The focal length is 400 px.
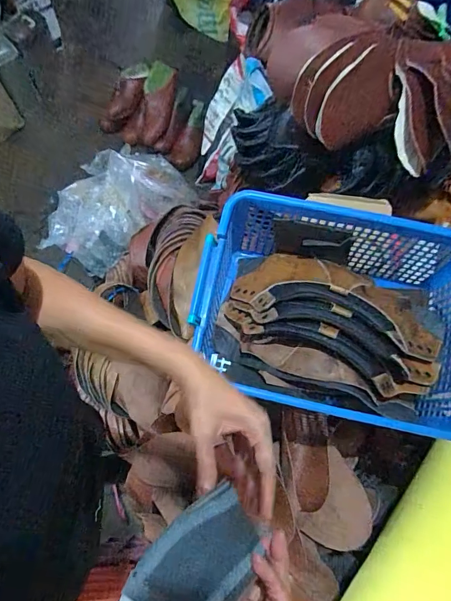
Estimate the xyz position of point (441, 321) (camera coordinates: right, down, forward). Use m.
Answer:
(0.348, 0.045, 0.679)

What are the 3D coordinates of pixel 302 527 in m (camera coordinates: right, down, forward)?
(0.130, 0.393, 0.635)

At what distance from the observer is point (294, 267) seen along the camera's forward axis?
0.72 meters

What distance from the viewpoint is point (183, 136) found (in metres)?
1.58

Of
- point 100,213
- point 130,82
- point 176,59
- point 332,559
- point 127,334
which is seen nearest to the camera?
point 127,334

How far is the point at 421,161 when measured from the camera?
838 millimetres

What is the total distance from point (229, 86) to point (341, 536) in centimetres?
138.3

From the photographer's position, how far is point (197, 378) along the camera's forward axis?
0.37 m

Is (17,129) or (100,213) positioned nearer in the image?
(100,213)

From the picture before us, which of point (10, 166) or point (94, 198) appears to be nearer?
point (94, 198)

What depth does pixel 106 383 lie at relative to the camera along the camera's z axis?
1046 millimetres

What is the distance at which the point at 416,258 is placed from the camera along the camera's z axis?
705mm

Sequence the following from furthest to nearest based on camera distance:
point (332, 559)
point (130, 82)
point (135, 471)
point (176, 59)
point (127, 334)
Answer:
1. point (176, 59)
2. point (130, 82)
3. point (135, 471)
4. point (332, 559)
5. point (127, 334)

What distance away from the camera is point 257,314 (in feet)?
2.19

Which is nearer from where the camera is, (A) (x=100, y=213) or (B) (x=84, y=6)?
(A) (x=100, y=213)

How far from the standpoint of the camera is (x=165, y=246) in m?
1.04

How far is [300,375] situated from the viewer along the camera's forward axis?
0.64m

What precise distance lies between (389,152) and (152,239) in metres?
0.58

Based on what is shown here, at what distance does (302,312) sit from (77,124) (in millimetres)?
1422

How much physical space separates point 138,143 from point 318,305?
1.26m

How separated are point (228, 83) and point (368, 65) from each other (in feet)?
2.52

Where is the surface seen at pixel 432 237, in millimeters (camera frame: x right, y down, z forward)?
(306, -85, 647)

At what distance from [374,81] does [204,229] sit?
0.44m
